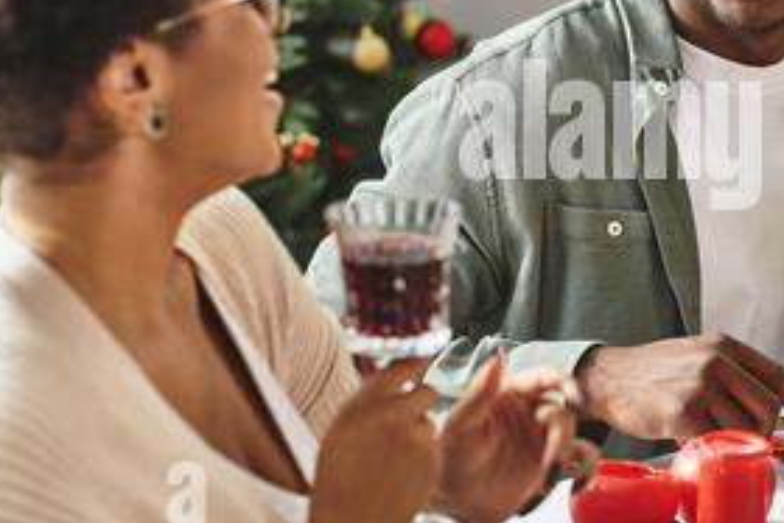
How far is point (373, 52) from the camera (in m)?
3.939
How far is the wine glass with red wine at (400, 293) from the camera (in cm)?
150.6
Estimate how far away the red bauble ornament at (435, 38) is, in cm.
421.5
